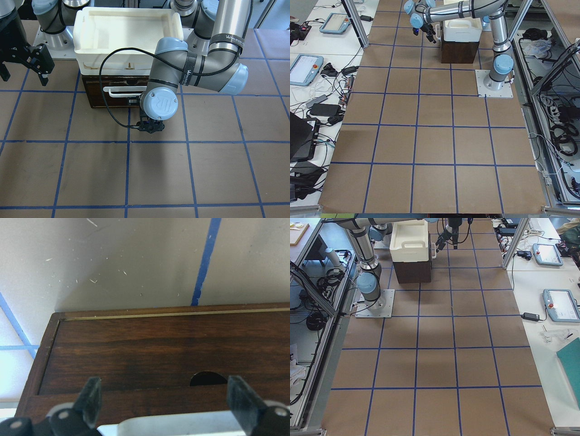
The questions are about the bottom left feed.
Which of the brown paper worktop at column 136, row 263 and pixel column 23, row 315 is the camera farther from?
Pixel column 23, row 315.
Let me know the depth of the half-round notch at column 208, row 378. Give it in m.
0.206 m.
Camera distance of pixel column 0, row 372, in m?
0.371 m.
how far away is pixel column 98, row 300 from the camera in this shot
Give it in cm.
26.4 cm.
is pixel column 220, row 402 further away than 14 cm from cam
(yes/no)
Yes.
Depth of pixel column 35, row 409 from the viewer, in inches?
7.2 in.
